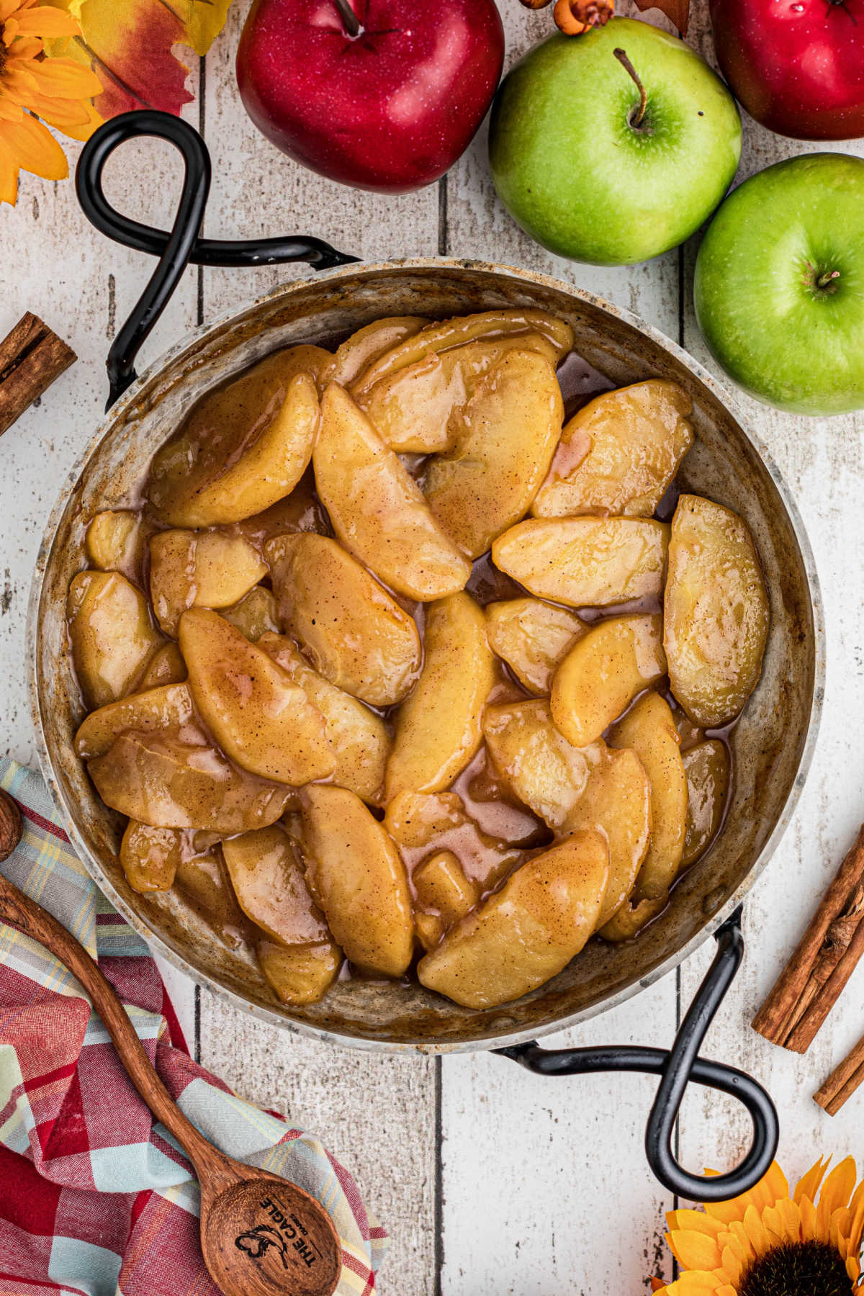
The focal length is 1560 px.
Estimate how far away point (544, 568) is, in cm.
47.3
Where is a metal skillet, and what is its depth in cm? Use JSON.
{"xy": [705, 469], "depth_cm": 49.8}
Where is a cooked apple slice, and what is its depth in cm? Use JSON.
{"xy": [713, 612], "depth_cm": 48.2}
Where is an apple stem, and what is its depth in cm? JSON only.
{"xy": [636, 84], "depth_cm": 46.3}
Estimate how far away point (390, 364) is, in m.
0.48
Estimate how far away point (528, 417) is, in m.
0.47
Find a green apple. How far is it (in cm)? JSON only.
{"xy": [612, 142], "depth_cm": 46.6}
